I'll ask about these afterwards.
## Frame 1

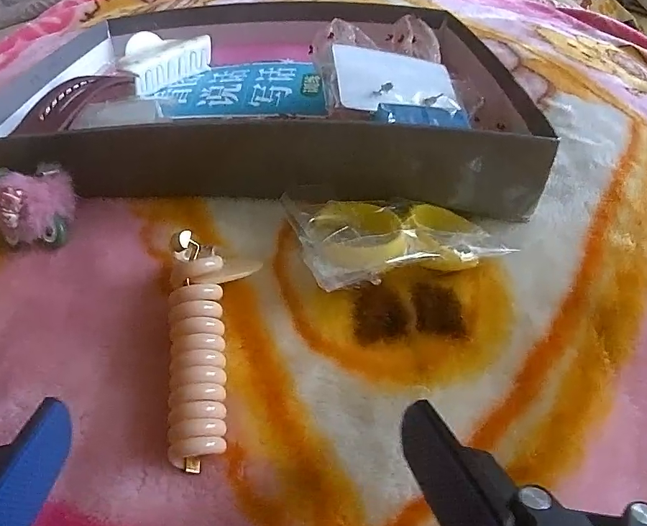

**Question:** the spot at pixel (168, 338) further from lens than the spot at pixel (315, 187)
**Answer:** no

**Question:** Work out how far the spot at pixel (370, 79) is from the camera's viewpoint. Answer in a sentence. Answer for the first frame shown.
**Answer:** Looking through the camera, the spot at pixel (370, 79) is about 19.6 cm away.

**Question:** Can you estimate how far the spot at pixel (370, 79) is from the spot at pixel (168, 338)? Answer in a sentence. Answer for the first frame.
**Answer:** The vector from the spot at pixel (168, 338) to the spot at pixel (370, 79) has a length of 14.6 cm.

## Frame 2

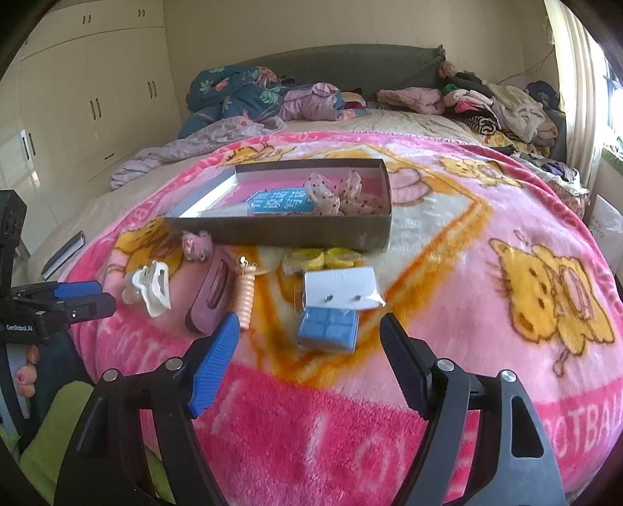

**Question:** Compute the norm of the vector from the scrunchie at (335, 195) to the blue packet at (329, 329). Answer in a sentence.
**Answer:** The distance of the scrunchie at (335, 195) from the blue packet at (329, 329) is about 19.7 cm.

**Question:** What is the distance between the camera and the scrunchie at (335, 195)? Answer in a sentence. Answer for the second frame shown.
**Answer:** The camera is separated from the scrunchie at (335, 195) by 31.2 cm.

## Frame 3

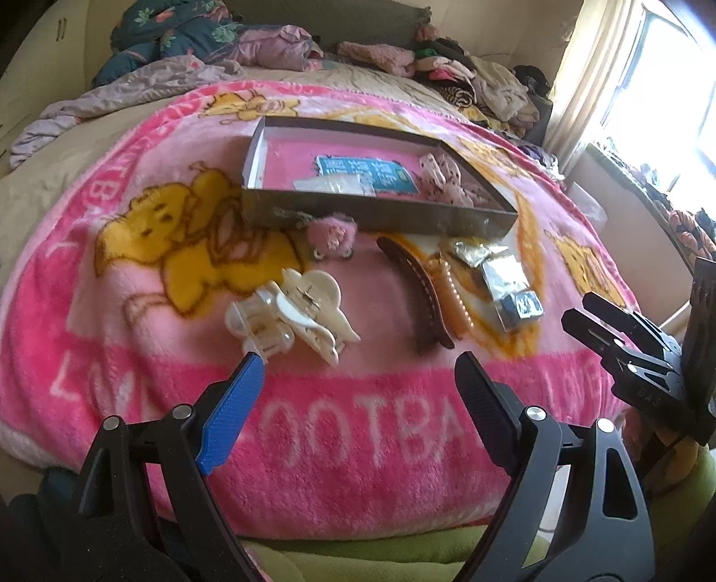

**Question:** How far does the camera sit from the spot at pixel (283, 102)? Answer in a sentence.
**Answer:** The picture puts the spot at pixel (283, 102) at a depth of 48.8 cm.

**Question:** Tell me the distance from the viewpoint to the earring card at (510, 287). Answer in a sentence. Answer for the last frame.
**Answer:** Along the camera's viewing axis, the earring card at (510, 287) is 26.1 cm out.

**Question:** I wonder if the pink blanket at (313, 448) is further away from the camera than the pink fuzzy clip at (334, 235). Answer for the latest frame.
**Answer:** no

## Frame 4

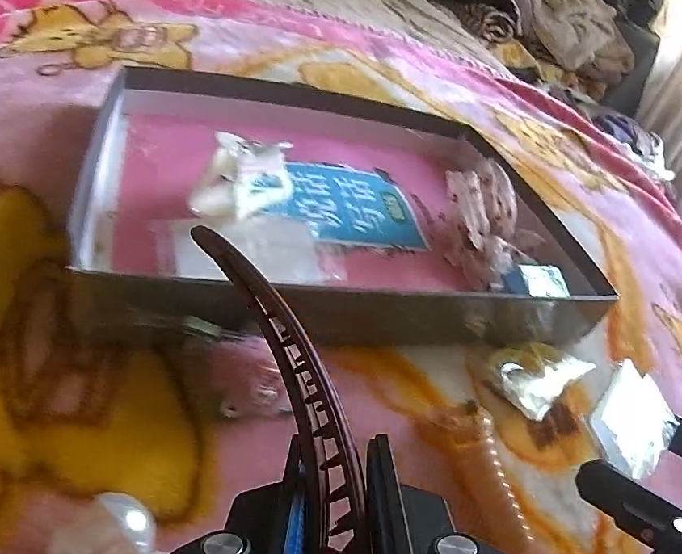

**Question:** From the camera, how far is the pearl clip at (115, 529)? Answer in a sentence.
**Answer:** The range from the camera to the pearl clip at (115, 529) is 12.3 cm.

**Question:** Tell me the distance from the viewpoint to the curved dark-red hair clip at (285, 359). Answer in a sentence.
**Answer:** The z-distance from the camera to the curved dark-red hair clip at (285, 359) is 11.1 cm.

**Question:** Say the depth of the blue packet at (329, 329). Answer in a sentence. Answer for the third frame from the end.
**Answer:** The camera depth at the blue packet at (329, 329) is 17.0 cm.

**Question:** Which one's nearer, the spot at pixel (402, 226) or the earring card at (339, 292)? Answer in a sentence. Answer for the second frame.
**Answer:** Between the spot at pixel (402, 226) and the earring card at (339, 292), the one that comes first in depth is the earring card at (339, 292).

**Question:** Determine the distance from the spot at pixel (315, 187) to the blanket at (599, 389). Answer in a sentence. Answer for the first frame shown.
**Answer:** The spot at pixel (315, 187) and the blanket at (599, 389) are 13.9 cm apart.

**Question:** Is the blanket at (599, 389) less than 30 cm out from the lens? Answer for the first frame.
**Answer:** yes

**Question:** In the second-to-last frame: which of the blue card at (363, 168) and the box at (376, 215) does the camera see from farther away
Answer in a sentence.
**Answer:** Looking at the blue card at (363, 168) and the box at (376, 215), the one further back is the blue card.

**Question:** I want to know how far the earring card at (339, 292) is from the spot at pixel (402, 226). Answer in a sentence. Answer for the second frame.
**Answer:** Going straight from the earring card at (339, 292) to the spot at pixel (402, 226) covers 14.3 cm.

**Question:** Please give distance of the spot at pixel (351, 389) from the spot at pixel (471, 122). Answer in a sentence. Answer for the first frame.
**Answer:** The actual distance between the spot at pixel (351, 389) and the spot at pixel (471, 122) is close to 14.8 cm.

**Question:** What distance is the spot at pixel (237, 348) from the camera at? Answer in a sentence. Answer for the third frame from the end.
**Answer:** The camera sees the spot at pixel (237, 348) at a depth of 19.1 cm.

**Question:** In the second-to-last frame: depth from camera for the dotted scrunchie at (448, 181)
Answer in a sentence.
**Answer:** The distance from the camera to the dotted scrunchie at (448, 181) is 31.1 cm.

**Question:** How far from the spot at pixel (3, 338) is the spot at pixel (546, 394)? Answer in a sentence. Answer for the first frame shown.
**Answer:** A string stretched from the spot at pixel (546, 394) to the spot at pixel (3, 338) would measure 20.6 cm.

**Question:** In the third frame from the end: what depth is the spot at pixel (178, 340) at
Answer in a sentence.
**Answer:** Measured from the camera, the spot at pixel (178, 340) is 19.8 cm away.

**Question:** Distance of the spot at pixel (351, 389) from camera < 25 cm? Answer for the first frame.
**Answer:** yes

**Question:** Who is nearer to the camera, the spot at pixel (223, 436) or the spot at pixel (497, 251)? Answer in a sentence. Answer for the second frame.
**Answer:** Looking at the spot at pixel (223, 436) and the spot at pixel (497, 251), what sits nearer the lens is the spot at pixel (223, 436).

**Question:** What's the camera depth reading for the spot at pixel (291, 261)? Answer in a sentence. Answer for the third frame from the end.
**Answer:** In camera coordinates, the spot at pixel (291, 261) has a depth of 23.7 cm.

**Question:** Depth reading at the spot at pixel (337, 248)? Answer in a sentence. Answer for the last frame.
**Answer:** The spot at pixel (337, 248) has a depth from the camera of 28.6 cm.

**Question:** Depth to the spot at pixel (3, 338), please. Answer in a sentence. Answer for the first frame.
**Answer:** Relative to the camera, the spot at pixel (3, 338) sits at a depth of 14.0 cm.

